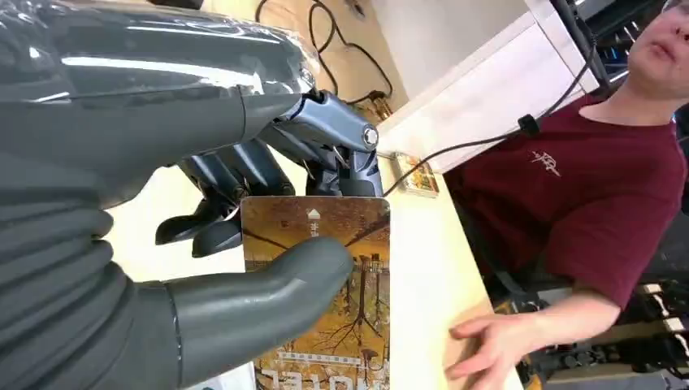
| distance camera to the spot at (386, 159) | 51 cm |
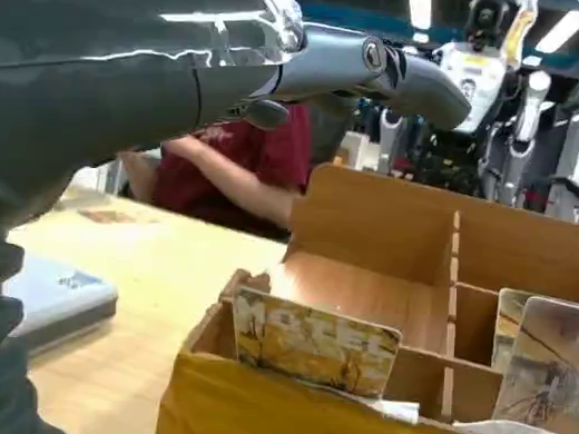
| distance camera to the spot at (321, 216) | 31 cm |
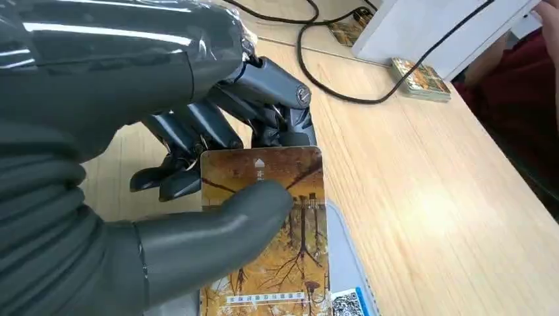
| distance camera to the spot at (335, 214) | 22 cm |
